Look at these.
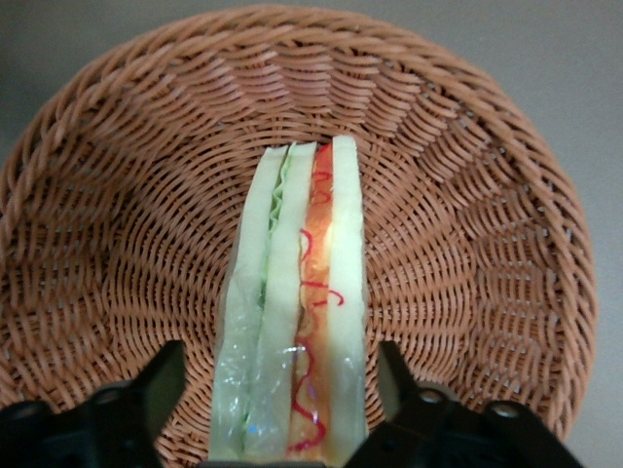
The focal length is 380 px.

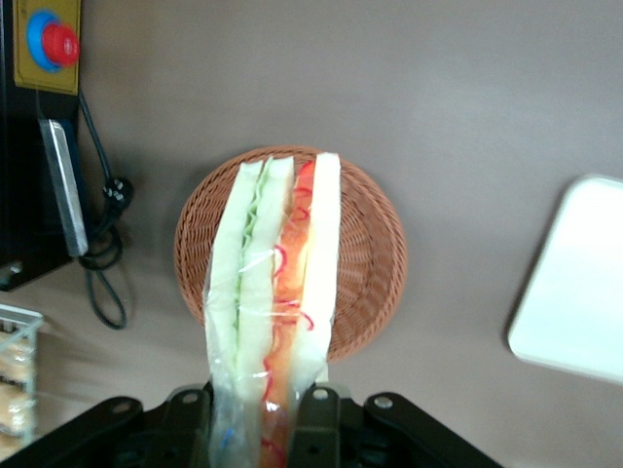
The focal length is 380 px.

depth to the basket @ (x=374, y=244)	19.7 inches
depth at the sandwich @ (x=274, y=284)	5.6 inches
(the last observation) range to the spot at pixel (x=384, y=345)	22.1 inches
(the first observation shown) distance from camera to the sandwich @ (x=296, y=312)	5.2 inches
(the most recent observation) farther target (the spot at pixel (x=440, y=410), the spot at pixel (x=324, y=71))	the spot at pixel (x=440, y=410)
